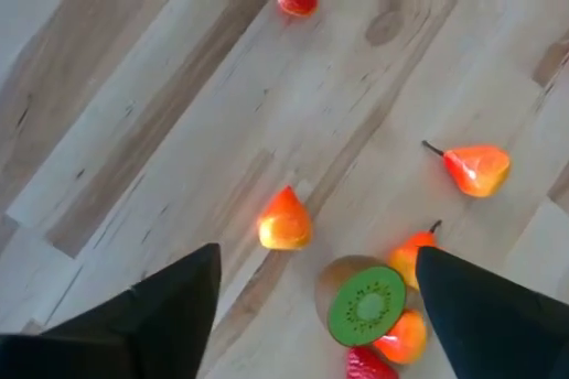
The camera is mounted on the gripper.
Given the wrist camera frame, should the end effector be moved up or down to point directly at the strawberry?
Down
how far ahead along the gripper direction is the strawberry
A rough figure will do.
6 cm
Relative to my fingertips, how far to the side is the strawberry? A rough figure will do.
Right by 4 cm
